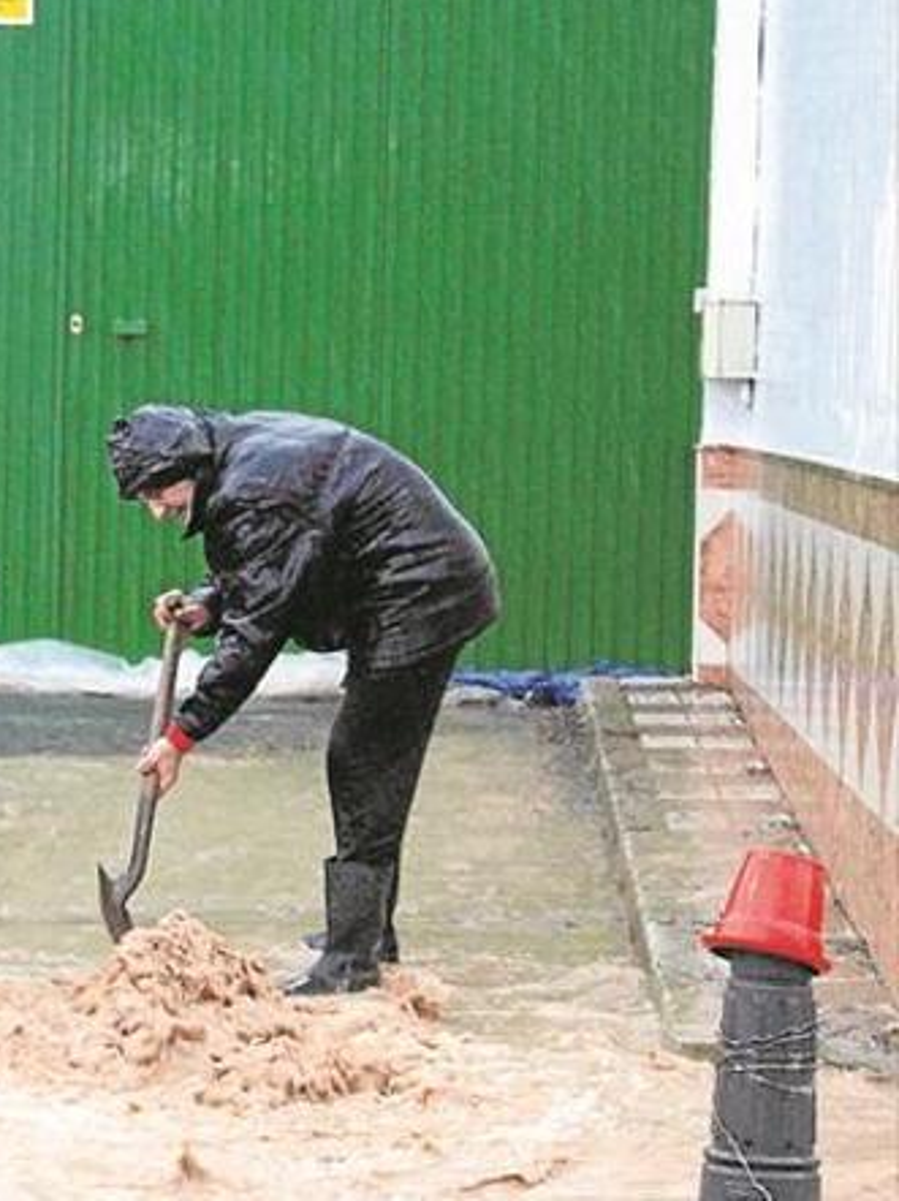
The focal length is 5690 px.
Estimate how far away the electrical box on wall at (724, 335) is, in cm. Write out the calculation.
Edges: (728, 294), (728, 384)
Actual size ~ 35.7 cm
Size in the image = 384 - 294 = 90 px
Distance from the camera = focal length * actual size / size in the image = 5690 * 35.7 / 90 = 2257.0 cm
